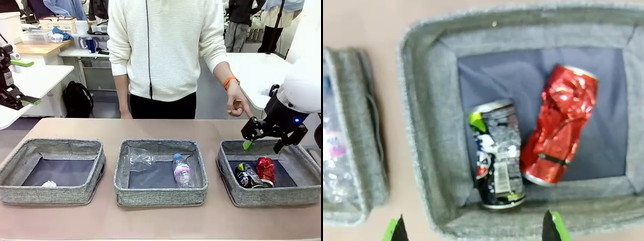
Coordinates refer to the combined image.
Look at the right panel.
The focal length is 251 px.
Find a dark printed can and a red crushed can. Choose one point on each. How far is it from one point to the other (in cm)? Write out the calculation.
Dark printed can: at (497, 154), depth ~ 25.2 cm
Red crushed can: at (559, 125), depth ~ 24.2 cm
Offset in the image plane ~ 6.9 cm
Depth offset = 25.2 - 24.2 = 1.0 cm
Straight-line distance = sqrt(offset in the image plane**2 + depth offset**2) = sqrt(6.9**2 + 1.0**2) = 7.0 cm
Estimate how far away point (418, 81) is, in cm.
24.4
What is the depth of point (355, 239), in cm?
38.8
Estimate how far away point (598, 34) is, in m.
0.231
